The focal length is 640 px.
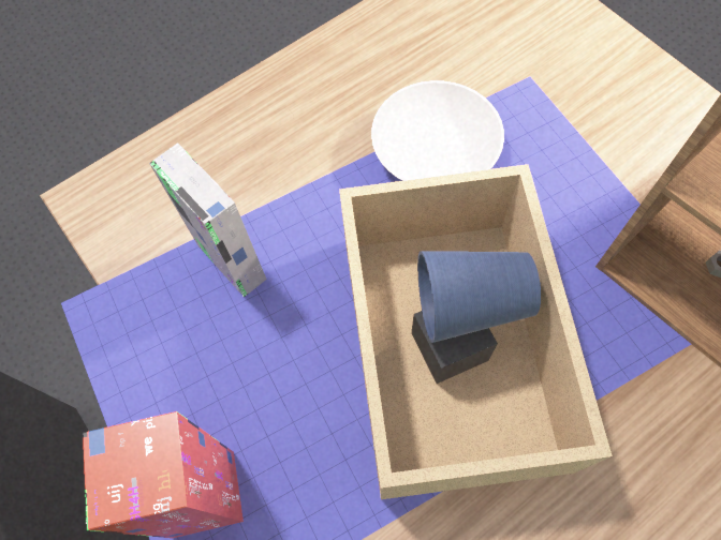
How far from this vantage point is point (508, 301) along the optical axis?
595 mm

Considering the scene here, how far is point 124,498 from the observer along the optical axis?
0.465m

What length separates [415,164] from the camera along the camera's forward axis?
81.5 cm

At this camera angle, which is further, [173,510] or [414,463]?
[414,463]

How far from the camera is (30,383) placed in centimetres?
135.9

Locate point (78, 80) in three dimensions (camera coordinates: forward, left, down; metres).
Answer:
(1.698, 0.751, -0.505)

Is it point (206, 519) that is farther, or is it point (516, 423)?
point (516, 423)

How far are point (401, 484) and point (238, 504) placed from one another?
0.638 feet

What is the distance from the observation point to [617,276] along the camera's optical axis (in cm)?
73.9

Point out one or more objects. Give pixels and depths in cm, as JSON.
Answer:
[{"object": "cup", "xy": [475, 290], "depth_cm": 58.7}, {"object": "box", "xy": [209, 218], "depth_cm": 58.9}]

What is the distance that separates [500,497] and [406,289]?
0.245 meters

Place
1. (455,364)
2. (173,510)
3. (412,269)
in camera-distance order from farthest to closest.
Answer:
(412,269), (455,364), (173,510)

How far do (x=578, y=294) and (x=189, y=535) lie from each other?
49.8cm

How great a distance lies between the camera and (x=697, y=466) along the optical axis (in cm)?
66.0

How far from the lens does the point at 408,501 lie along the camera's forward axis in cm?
65.3

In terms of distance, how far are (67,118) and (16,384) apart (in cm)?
82.2

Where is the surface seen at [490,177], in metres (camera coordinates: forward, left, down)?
(0.669, -0.136, -0.097)

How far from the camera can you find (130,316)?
2.449 ft
